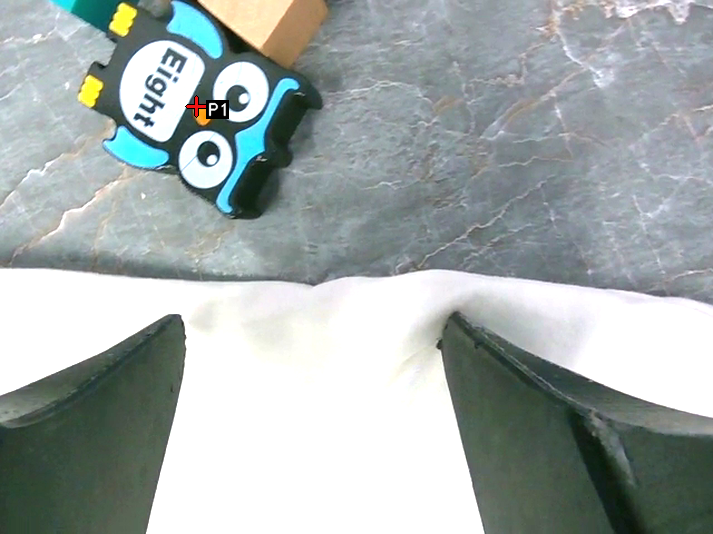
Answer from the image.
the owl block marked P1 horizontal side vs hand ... left
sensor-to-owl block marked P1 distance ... 147 mm
